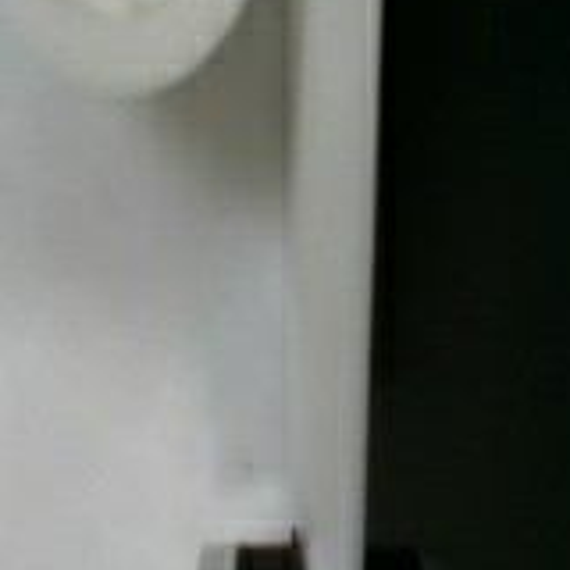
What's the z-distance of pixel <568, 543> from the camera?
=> 13.7 centimeters
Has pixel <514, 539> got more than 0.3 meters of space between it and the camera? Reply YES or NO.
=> NO
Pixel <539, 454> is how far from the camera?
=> 13.1 centimeters
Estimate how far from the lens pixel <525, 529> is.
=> 13.5 centimeters
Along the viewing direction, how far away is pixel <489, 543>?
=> 13.4 centimeters
